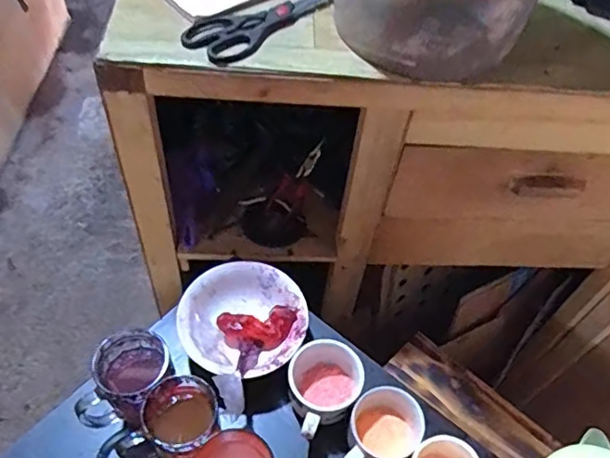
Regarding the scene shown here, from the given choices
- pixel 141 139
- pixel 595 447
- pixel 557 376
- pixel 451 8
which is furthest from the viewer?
pixel 557 376

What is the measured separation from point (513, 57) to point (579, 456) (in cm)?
42.4

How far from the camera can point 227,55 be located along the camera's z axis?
0.597 metres

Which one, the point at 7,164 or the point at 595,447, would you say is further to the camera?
the point at 7,164

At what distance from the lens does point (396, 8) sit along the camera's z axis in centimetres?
54.8

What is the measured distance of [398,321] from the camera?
1.075m

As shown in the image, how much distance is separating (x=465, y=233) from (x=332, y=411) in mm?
358

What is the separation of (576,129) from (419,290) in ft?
1.509

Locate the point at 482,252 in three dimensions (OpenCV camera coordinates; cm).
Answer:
(28.4, 3.8, 87.6)

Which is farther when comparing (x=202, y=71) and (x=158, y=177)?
(x=158, y=177)

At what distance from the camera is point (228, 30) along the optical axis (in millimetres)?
615

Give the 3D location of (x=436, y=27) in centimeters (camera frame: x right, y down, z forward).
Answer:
(12.9, -19.8, 55.1)

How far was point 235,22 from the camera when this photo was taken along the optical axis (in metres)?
0.626

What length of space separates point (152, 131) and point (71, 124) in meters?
1.354

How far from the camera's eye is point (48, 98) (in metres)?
2.022

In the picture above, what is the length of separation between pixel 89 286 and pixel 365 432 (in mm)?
1087

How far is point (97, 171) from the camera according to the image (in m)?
1.751

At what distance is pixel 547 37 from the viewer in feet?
2.141

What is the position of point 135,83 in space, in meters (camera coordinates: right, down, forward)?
(-0.177, -0.151, 0.597)

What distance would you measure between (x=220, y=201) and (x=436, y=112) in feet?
1.158

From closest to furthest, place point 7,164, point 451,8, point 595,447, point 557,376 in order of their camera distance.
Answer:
1. point 595,447
2. point 451,8
3. point 557,376
4. point 7,164

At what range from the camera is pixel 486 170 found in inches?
27.58
